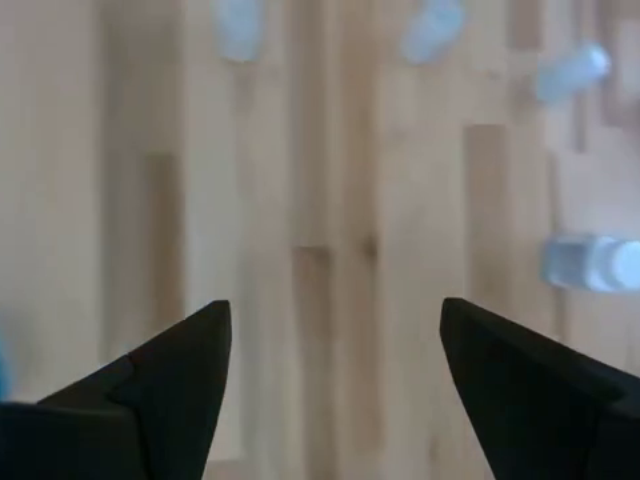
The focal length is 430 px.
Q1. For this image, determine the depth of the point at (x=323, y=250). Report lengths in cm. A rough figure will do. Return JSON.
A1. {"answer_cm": 40}

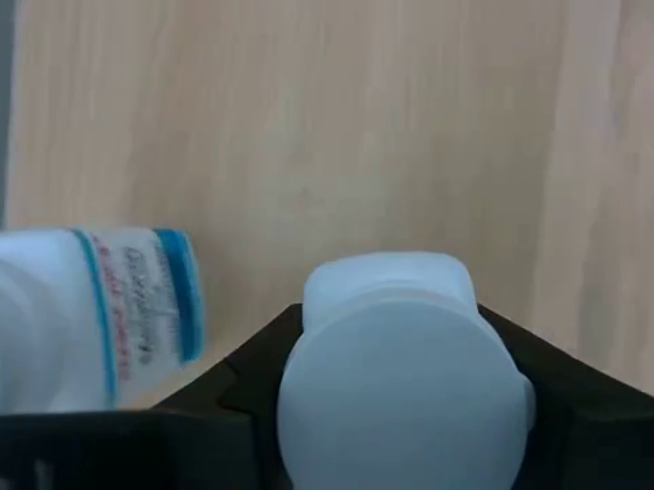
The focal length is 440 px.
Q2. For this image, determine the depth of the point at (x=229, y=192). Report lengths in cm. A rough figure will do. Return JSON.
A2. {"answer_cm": 16}

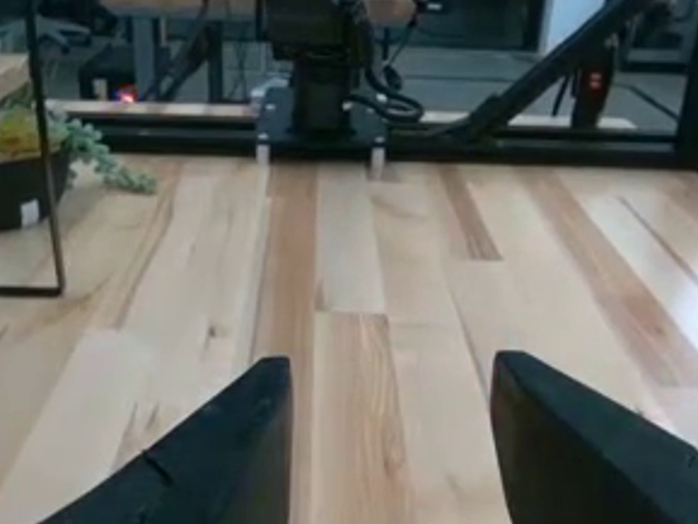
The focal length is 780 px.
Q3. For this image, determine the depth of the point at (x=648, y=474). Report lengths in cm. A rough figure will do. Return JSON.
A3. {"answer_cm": 7}

